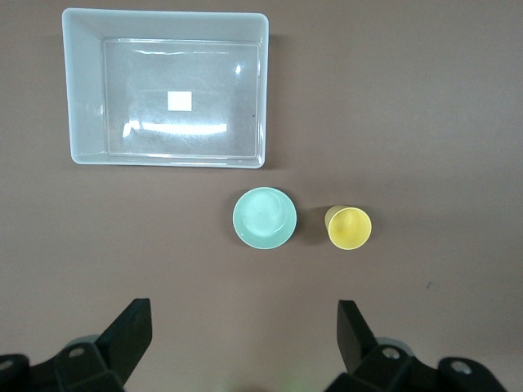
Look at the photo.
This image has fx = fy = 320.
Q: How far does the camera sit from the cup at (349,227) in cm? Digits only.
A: 61.6
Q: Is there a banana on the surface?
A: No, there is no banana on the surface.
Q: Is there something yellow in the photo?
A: Yes, there is a small yellow cup.
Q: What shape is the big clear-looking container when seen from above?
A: It is rectangular.
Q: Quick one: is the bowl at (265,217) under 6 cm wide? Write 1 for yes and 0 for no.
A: 0
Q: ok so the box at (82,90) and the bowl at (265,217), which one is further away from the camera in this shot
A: bowl
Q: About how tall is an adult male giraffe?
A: About 5 to 5.5 metres
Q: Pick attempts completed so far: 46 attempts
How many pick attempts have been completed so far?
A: 46 attempts have been completed so far.
